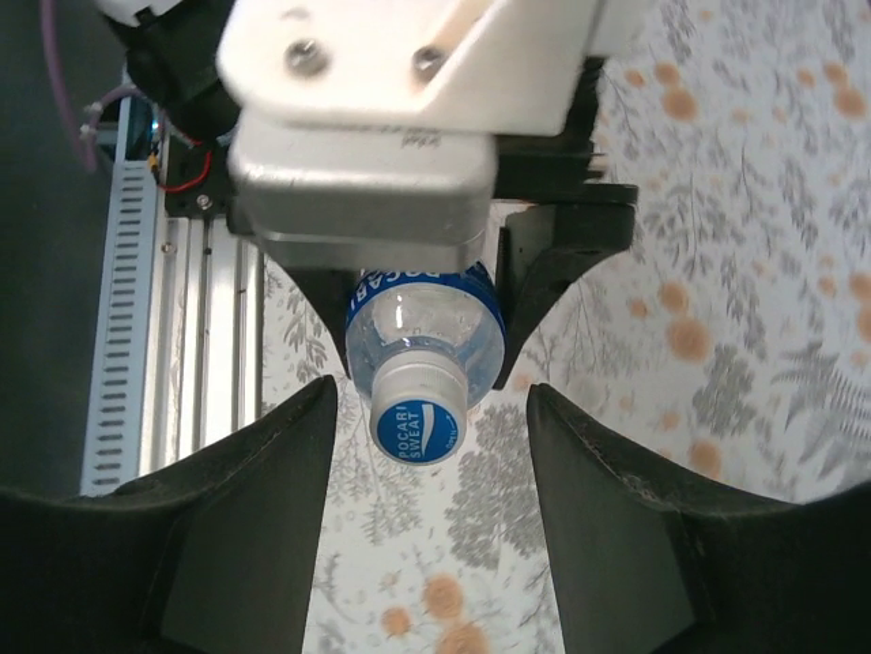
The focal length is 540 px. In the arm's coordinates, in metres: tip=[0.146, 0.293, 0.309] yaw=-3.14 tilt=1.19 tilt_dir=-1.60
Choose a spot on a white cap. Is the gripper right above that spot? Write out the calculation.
White cap: at (418, 387)
Going straight down, the gripper lands at: (430, 397)
Error right in the picture: about -0.004 m
Error up in the picture: about 0.003 m
Picture right, in the arm's axes = (cos(yaw), sin(yaw)) = (cos(-3.14), sin(-3.14)) = (-1.000, -0.002)
Picture up, in the arm's axes = (-sin(yaw), cos(yaw)) = (0.002, -1.000)
Move = error right * picture right + error up * picture up = -0.004 * (-1.000, -0.002) + 0.003 * (0.002, -1.000) = (0.004, -0.003) m
New position = tip + move = (0.146, 0.293) + (0.004, -0.003) = (0.150, 0.290) m
Distance to move = sqrt(0.004^2 + (-0.003)^2) = 0.005 m
Lined up (within 0.02 m)? 0.005 < 0.02, so yes
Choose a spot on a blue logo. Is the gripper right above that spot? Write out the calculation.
Blue logo: at (418, 432)
Going straight down, the gripper lands at: (430, 397)
Error right in the picture: about -0.003 m
Error up in the picture: about -0.009 m
Picture right, in the arm's axes = (cos(yaw), sin(yaw)) = (cos(-3.14), sin(-3.14)) = (-1.000, -0.002)
Picture up, in the arm's axes = (-sin(yaw), cos(yaw)) = (0.002, -1.000)
Move = error right * picture right + error up * picture up = -0.003 * (-1.000, -0.002) + (-0.009) * (0.002, -1.000) = (0.003, 0.009) m
New position = tip + move = (0.146, 0.293) + (0.003, 0.009) = (0.149, 0.302) m
Distance to move = sqrt(0.003^2 + 0.009^2) = 0.009 m
Lined up (within 0.02 m)? 0.009 < 0.02, so yes
